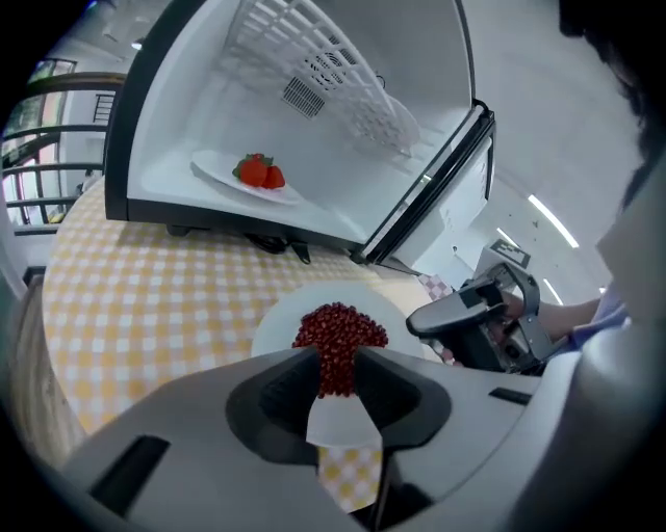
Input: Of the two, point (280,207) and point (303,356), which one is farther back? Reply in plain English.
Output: Between point (280,207) and point (303,356), the greater distance from the camera belongs to point (280,207).
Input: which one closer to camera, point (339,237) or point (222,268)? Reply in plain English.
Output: Comparing how far point (339,237) and point (222,268) are from the camera, the nearer is point (222,268).
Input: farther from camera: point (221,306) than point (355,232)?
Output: no
